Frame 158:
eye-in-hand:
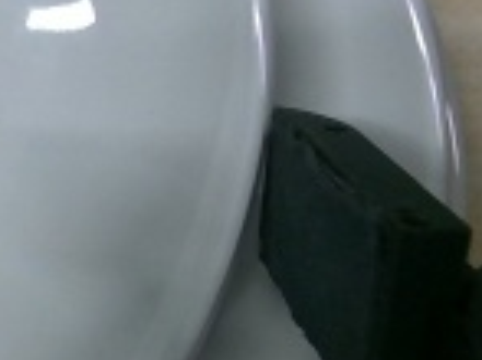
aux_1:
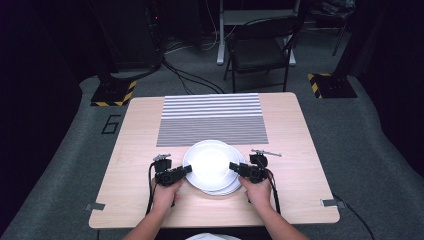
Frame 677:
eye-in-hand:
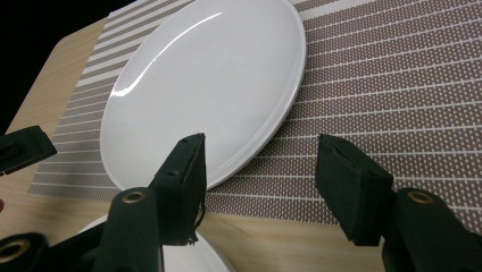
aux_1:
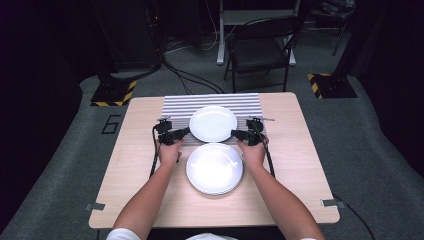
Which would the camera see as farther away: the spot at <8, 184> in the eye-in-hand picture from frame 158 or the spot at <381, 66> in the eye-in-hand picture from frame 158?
The spot at <8, 184> in the eye-in-hand picture from frame 158.
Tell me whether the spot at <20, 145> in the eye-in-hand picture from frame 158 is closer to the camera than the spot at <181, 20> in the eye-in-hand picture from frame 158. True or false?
False.
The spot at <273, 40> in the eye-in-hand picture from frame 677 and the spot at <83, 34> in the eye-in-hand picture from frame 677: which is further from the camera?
The spot at <83, 34> in the eye-in-hand picture from frame 677.
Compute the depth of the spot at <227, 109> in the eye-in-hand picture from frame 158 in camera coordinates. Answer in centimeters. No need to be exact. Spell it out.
Eleven centimetres.
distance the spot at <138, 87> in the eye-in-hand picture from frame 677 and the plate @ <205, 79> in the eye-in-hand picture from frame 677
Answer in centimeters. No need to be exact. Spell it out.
Nine centimetres.
